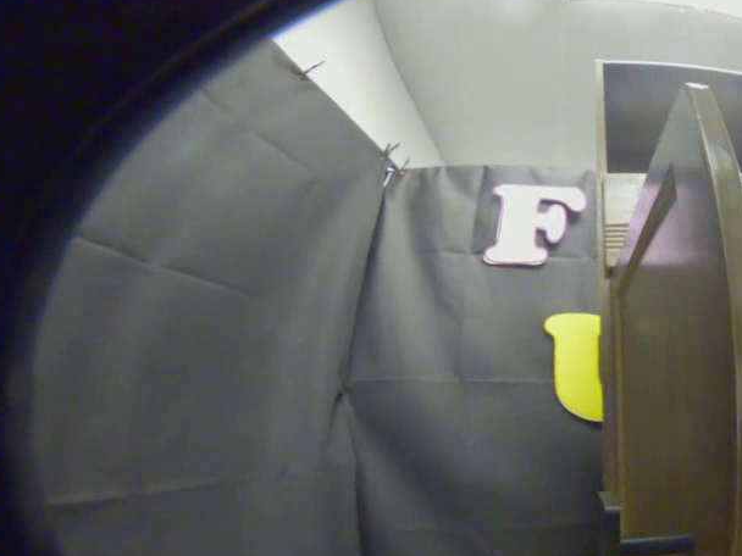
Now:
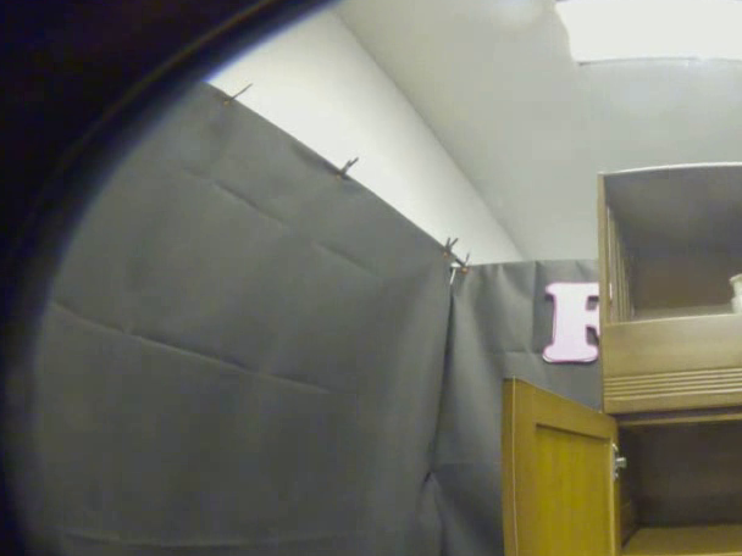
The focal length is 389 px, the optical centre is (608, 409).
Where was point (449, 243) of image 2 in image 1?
[389, 148]
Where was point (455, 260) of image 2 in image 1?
[391, 165]
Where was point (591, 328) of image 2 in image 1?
[541, 231]
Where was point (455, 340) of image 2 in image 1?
[384, 242]
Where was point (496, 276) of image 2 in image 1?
[437, 178]
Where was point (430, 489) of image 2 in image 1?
[344, 413]
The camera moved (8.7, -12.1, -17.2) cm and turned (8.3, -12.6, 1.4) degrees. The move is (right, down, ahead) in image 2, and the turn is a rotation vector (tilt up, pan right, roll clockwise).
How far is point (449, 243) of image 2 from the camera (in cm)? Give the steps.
Same point in image 1: (389, 148)
Lens distortion: too large to triangulate
Estimated depth ≈ 142.7 cm
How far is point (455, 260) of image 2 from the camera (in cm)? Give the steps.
Same point in image 1: (391, 165)
Lens distortion: too large to triangulate
Estimated depth ≈ 141.3 cm
